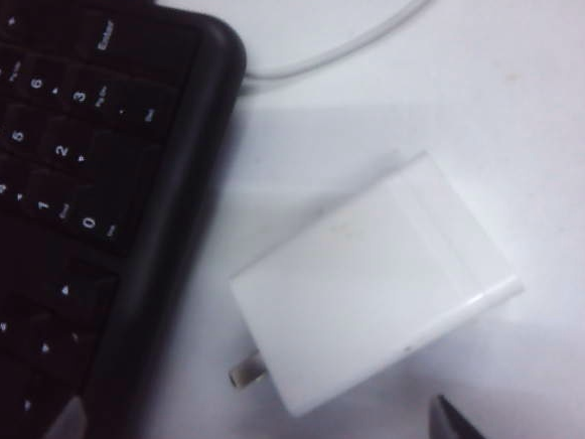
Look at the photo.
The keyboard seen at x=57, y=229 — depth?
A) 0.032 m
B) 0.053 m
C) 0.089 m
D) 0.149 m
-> D
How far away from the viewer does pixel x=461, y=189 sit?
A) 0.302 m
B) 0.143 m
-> B
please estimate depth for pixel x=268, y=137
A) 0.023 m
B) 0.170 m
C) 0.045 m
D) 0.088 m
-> B
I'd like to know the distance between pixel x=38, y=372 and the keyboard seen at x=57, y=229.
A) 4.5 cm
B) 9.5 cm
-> A
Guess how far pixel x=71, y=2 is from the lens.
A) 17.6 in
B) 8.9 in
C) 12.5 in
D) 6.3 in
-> D
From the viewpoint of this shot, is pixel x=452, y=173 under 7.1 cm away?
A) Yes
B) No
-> B
